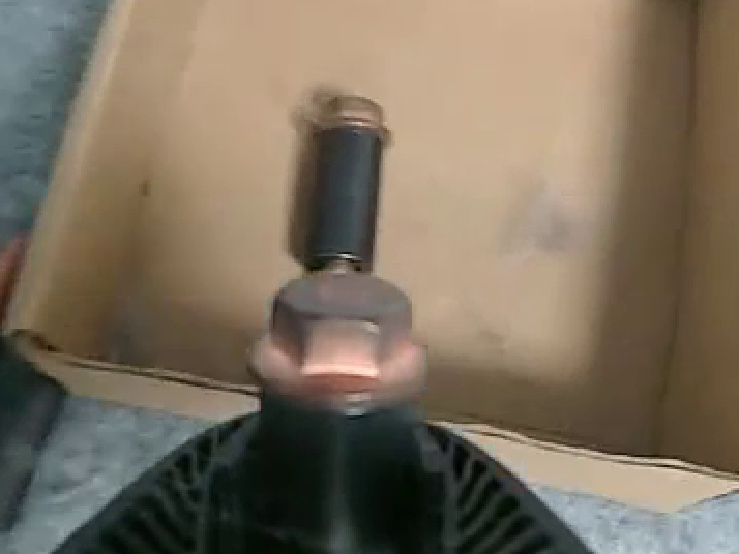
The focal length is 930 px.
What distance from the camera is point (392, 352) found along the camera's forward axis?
102 mm

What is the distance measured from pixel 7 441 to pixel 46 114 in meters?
0.092

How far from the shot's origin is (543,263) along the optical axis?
0.815 feet

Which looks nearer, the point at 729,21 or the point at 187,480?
the point at 187,480

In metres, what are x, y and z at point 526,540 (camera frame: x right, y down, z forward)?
(0.017, 0.028, 0.099)

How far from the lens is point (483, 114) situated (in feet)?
0.862

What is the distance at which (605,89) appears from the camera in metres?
0.269

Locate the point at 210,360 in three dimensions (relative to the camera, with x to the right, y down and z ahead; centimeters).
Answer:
(-4.0, 2.1, 23.2)

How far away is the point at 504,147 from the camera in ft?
0.852

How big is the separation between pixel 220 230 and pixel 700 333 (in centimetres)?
12.3

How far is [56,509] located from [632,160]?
175 millimetres

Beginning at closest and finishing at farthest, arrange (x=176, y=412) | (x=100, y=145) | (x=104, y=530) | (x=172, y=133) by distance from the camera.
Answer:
1. (x=104, y=530)
2. (x=100, y=145)
3. (x=176, y=412)
4. (x=172, y=133)

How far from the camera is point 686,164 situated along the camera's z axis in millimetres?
261

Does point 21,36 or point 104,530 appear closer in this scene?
point 104,530

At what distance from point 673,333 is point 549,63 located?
0.284 ft

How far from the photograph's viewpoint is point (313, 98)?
260mm

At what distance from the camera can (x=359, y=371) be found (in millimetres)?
99

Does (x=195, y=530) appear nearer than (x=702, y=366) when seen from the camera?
Yes

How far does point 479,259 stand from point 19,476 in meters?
0.123

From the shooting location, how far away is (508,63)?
0.884 feet

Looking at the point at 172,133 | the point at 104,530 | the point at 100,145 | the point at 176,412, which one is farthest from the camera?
the point at 172,133

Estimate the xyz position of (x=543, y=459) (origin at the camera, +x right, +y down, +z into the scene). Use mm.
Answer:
(37, 39, 196)

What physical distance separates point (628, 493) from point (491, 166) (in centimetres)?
9.5
